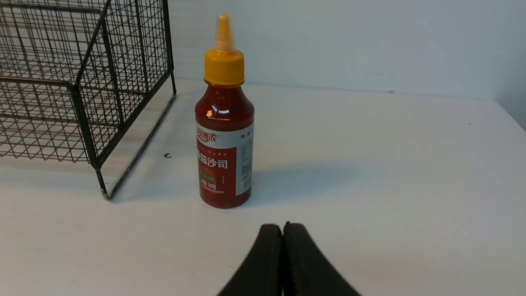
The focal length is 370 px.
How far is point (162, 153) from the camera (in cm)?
42.7
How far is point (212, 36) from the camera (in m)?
0.55
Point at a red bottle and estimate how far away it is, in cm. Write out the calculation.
Position in the image: (224, 135)
Endpoints: (194, 111), (254, 111)
Apparent span = 254 - 194 = 60 px
Real span ≈ 4.9 cm
Distance = focal length · real span / apparent span = 370 · 4.9 / 60 = 30.2 cm
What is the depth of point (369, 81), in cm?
56.9
